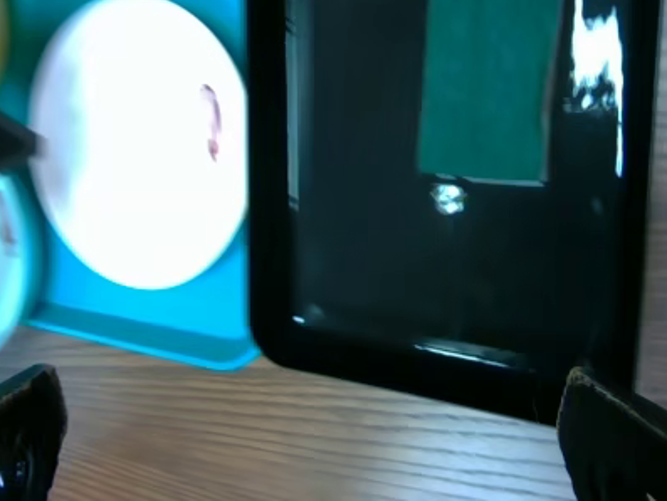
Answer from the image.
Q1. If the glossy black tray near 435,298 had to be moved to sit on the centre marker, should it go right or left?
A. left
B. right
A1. A

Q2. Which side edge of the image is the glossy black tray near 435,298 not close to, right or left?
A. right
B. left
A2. B

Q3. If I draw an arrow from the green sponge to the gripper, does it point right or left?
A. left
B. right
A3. A

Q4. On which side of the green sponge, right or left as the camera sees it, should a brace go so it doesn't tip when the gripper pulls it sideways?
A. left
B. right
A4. A

